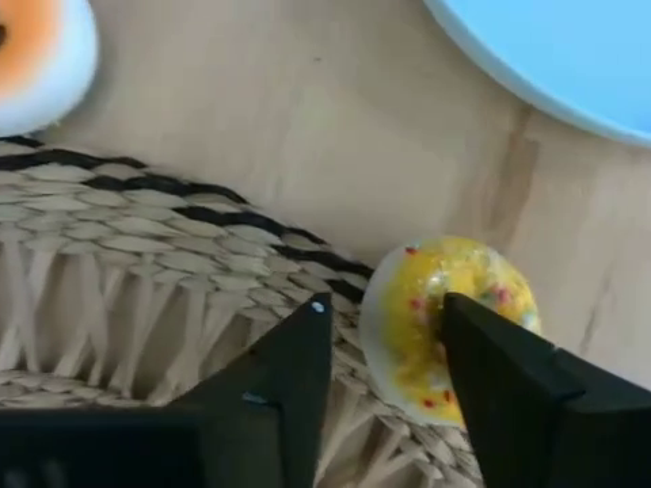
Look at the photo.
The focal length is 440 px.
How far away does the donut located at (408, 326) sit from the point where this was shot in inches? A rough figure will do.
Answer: 4 inches
